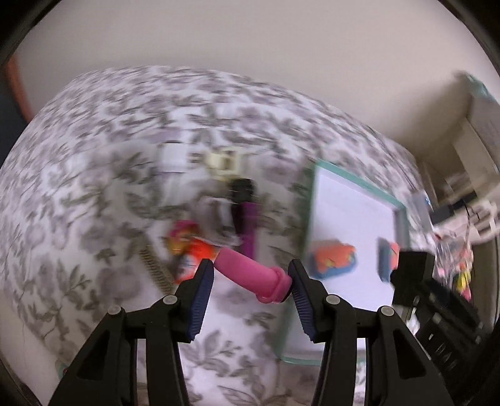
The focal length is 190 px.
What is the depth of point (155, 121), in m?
0.29
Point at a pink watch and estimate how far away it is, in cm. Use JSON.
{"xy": [253, 278], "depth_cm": 10.4}
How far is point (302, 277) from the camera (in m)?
0.09
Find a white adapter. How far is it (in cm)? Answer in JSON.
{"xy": [172, 155], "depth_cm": 24.3}
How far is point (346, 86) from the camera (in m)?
0.38
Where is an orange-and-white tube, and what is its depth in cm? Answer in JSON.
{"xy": [192, 256], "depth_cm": 17.7}
